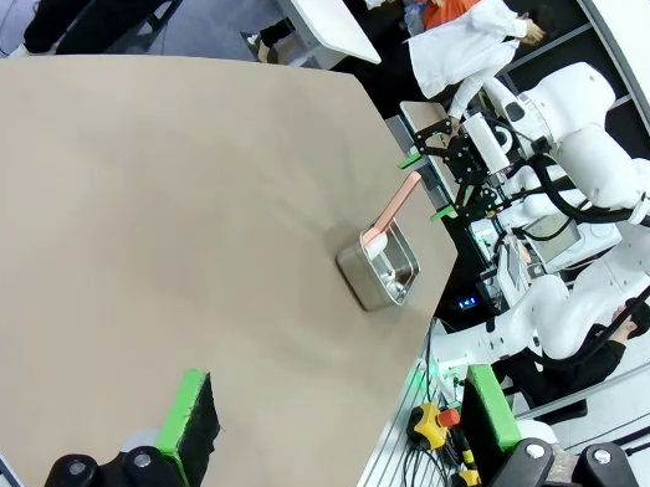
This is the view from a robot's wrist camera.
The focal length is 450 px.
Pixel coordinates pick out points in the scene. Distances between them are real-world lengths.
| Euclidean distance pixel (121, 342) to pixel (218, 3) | 3.13 m |
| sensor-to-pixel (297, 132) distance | 0.77 m |
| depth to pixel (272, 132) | 0.70 m |
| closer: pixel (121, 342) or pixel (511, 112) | Pixel (121, 342) |
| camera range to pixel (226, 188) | 0.55 m |
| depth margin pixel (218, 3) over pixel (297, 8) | 1.63 m |
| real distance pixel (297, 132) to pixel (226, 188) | 0.27 m |
